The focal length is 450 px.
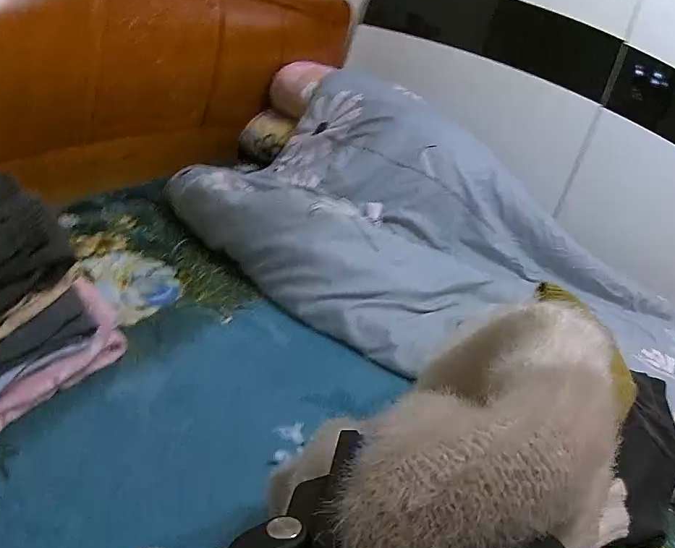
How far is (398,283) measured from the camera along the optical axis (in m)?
0.71

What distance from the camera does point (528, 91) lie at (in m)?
1.53

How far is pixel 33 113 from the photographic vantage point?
2.292 feet

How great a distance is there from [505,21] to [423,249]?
1.30 metres

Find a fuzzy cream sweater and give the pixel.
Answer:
(492, 439)

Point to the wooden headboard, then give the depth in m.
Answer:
[58,48], 0.679 m

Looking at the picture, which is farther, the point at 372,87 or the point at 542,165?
the point at 542,165

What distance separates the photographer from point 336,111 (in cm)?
111.3

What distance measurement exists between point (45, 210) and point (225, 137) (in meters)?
0.91

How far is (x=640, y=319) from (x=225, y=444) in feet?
3.53

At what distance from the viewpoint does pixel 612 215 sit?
1.49 m

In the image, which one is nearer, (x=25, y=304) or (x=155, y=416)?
(x=25, y=304)

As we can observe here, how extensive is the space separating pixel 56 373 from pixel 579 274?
3.699 feet

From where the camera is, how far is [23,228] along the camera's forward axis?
0.36 metres

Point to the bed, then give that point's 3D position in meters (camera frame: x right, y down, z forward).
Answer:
(94,468), at (-0.255, 0.188, 0.374)

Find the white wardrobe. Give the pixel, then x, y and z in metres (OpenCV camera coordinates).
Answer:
(637, 56), at (1.087, -0.873, 1.258)

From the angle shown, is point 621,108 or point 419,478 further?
point 621,108

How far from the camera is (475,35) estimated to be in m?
1.56

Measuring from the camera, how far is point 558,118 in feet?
4.91

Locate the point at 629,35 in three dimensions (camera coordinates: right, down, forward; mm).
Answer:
(1057, -956, 1244)

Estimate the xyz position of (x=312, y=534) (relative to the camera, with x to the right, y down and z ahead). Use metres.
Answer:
(-0.006, 0.050, 0.075)
